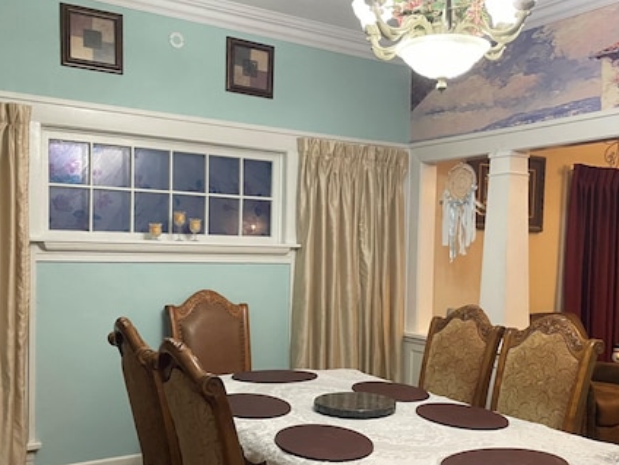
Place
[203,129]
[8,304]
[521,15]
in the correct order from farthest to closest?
[203,129] → [8,304] → [521,15]

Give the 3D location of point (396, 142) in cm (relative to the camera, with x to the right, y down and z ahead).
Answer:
(59, -60, 457)

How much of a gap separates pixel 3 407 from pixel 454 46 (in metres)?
2.64

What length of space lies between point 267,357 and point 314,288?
0.51 meters

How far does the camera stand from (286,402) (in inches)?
104

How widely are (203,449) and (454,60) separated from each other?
56.9 inches

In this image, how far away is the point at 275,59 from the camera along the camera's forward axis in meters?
4.13

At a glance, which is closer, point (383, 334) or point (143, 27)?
point (143, 27)

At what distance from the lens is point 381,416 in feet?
7.99

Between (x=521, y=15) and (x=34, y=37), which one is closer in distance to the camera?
(x=521, y=15)

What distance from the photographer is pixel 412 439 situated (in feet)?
7.14

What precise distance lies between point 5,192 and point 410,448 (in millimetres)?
2320

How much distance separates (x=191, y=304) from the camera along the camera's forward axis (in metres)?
3.80

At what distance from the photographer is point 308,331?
4.13m

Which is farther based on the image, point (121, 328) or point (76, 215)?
point (76, 215)

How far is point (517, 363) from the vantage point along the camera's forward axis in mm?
2853

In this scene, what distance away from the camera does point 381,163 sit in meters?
4.45

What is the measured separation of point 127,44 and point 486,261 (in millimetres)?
2351

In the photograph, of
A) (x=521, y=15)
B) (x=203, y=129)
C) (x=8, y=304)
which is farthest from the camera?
(x=203, y=129)

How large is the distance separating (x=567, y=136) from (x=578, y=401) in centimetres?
156

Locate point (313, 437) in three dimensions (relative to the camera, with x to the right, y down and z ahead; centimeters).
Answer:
(1, 66, 214)

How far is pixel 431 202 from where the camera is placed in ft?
15.1

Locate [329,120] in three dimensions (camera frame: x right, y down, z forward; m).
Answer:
(0.13, -0.70, 4.32)
